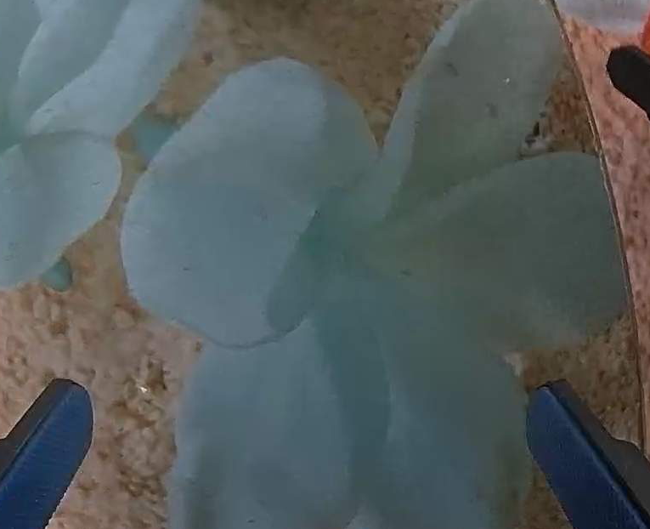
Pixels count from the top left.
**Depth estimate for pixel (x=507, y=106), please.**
16.7 cm

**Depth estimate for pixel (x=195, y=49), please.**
15.1 cm

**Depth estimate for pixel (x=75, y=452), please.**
10.0 cm

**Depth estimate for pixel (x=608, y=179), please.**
17.5 cm

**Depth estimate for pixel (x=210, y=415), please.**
16.0 cm

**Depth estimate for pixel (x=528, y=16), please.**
16.6 cm

